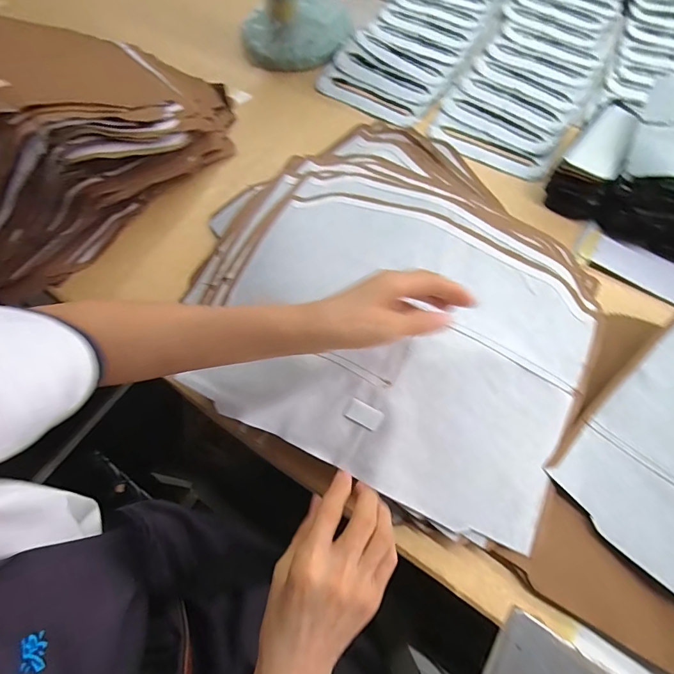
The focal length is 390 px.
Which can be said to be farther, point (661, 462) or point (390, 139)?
point (390, 139)

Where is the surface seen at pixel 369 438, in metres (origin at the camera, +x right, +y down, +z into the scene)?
(0.031, 0.097, 0.369)

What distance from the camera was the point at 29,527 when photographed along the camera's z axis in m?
0.208

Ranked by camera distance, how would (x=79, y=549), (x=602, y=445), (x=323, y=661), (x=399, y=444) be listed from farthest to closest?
(x=602, y=445), (x=399, y=444), (x=323, y=661), (x=79, y=549)

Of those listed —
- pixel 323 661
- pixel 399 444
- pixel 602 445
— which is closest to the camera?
pixel 323 661

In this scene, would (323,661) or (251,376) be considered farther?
(251,376)

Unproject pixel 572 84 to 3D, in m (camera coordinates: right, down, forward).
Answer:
(0.424, -0.455, 0.702)

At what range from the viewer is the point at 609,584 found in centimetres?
36.6

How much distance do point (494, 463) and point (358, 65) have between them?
70.1cm

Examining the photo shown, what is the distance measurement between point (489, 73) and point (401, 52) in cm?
16.8

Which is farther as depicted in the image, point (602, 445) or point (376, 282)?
point (602, 445)

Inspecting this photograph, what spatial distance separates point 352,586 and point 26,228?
1.857 feet

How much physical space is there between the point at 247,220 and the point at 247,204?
0.140 ft

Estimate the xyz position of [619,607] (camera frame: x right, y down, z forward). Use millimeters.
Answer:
(259, 249, 357)

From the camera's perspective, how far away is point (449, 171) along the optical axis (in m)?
0.580

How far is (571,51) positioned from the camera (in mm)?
749

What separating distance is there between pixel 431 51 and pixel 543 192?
0.365 m

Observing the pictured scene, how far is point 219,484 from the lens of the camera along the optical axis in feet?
2.502

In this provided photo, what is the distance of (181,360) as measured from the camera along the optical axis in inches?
12.49

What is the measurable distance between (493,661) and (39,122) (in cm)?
67.1

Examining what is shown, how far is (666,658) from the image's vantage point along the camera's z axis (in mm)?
339

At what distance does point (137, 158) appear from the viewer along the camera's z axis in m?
0.533

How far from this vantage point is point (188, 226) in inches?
22.23
